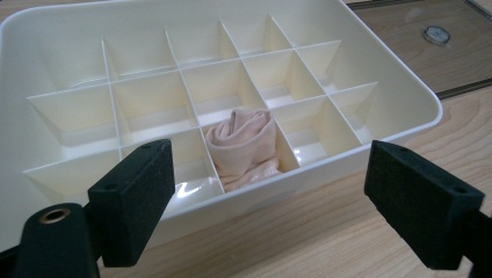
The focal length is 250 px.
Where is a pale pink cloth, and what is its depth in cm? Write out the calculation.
Position in the image: (239, 140)
Edges: (212, 158), (276, 135)
Apparent span = √((276 - 212)² + (158 - 135)²) = 68 px
Real span ≈ 4.9 cm
Depth = focal length · real span / apparent span = 250 · 4.9 / 68 = 18.0 cm
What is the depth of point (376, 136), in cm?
25.0
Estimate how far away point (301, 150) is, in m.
0.242
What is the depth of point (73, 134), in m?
0.225
